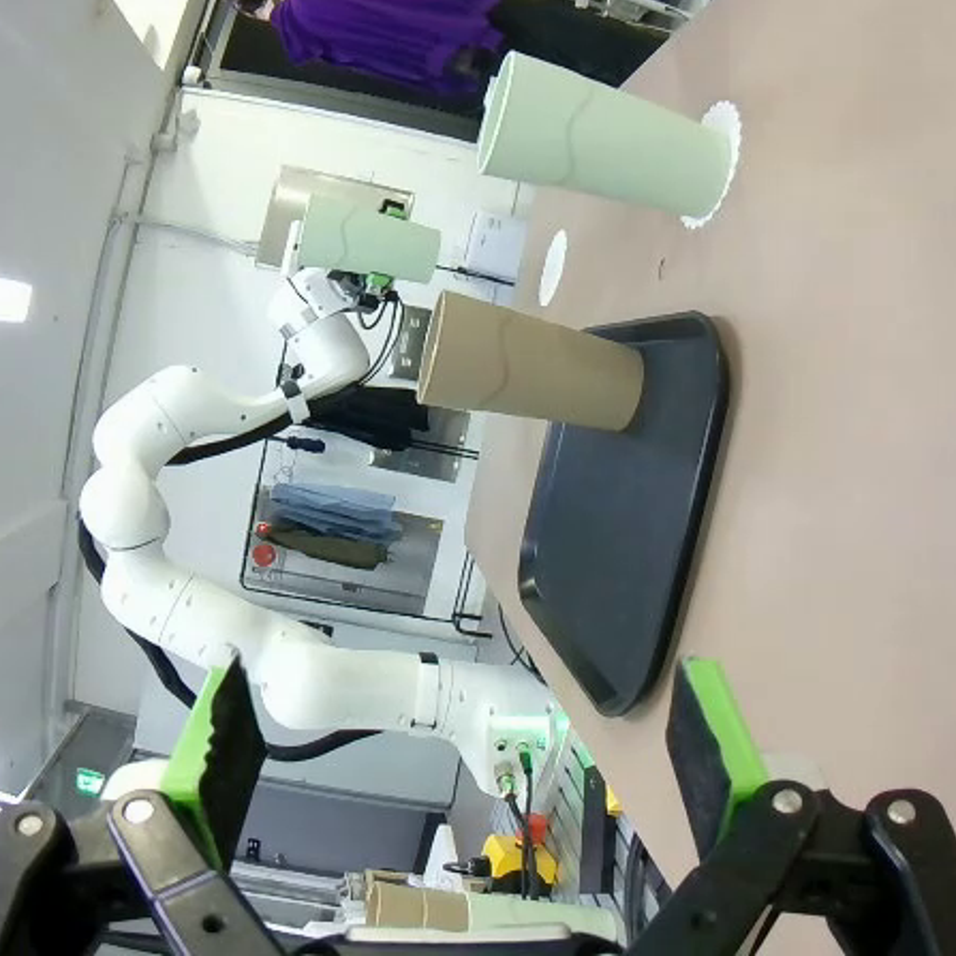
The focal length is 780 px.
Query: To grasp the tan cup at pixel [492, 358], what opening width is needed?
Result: I'd estimate 2.8 in.
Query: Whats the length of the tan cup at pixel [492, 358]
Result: Approximately 6.3 in.
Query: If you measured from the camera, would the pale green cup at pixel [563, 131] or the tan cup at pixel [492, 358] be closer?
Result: The pale green cup is closer.
